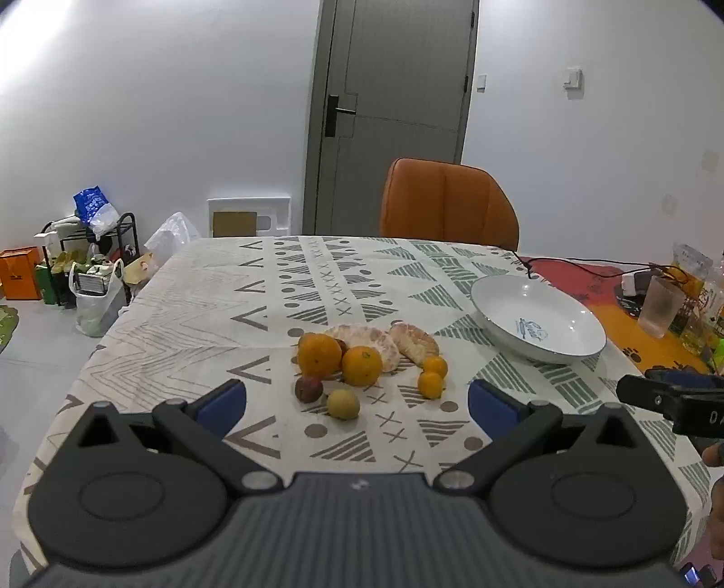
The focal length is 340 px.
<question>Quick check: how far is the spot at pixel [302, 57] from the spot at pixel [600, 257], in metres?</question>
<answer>around 1.662 metres</answer>
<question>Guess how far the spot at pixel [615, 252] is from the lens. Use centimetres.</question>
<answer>around 87.4 centimetres</answer>
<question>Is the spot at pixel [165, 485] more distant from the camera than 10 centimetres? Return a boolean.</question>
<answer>false</answer>
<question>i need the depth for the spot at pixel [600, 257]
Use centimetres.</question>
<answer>around 94.1 centimetres</answer>
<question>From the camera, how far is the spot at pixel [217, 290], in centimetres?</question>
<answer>around 44.4 centimetres</answer>
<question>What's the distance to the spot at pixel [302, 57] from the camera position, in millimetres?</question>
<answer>around 1402 millimetres</answer>
